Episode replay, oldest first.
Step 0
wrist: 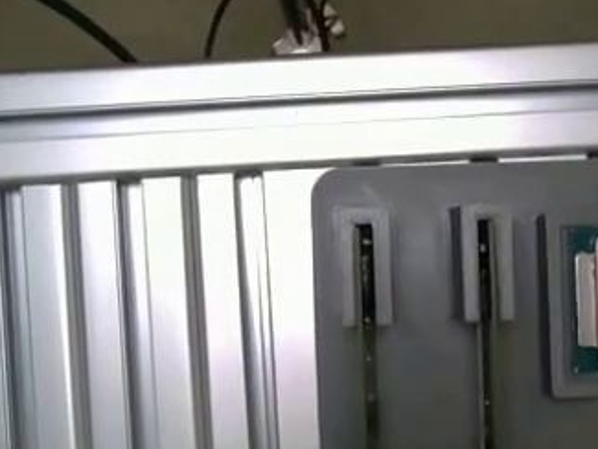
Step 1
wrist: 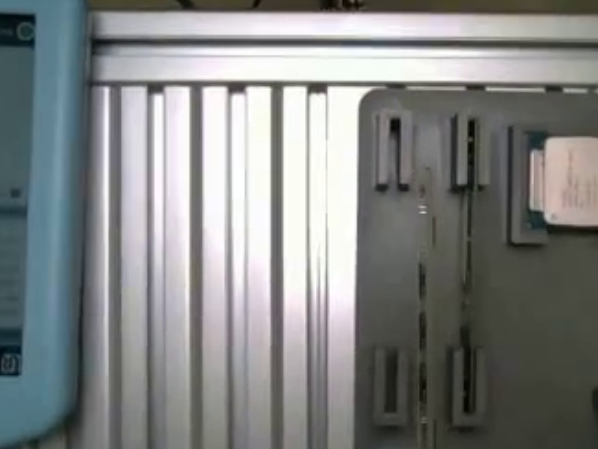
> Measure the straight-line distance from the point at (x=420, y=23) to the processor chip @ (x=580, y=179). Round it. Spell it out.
eleven centimetres
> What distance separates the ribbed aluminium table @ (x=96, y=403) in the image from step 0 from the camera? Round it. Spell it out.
twenty-five centimetres
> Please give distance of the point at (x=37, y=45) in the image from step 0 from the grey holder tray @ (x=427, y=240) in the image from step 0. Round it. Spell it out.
one hundred five centimetres
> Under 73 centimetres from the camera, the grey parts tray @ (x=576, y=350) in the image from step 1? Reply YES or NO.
YES
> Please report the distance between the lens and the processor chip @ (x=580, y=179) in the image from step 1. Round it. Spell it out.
thirty-three centimetres
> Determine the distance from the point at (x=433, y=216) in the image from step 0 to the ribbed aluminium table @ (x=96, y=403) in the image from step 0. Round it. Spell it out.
thirteen centimetres
